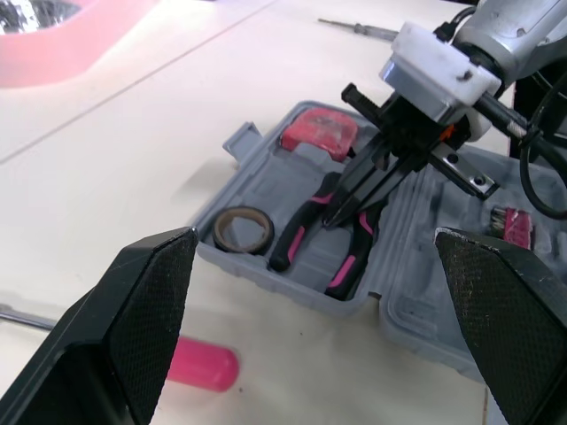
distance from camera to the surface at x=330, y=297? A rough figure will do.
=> 0.21 meters.
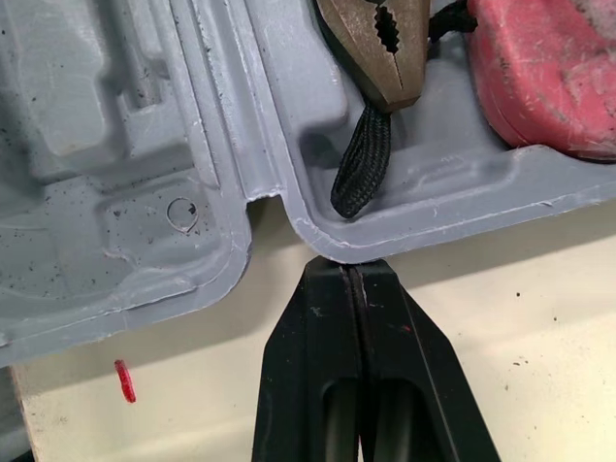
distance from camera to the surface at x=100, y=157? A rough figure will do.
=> 0.09 meters.
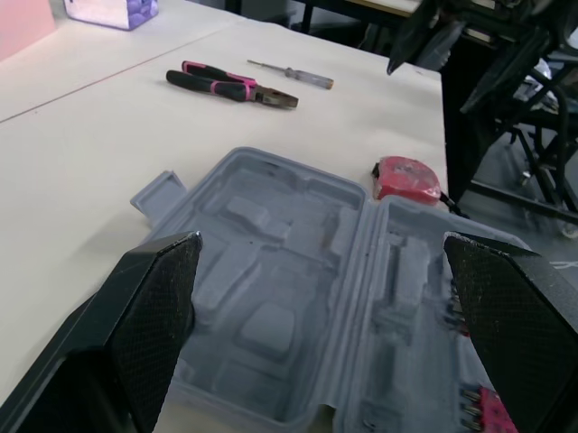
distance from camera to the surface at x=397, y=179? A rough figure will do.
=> 0.33 meters.
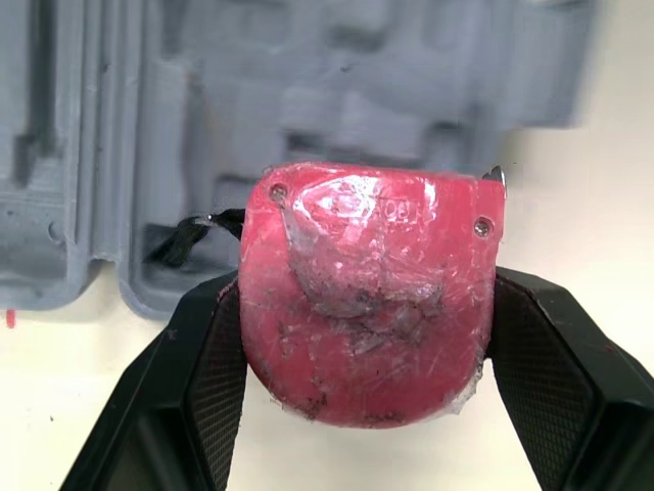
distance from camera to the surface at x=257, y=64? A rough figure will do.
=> 0.13 meters.
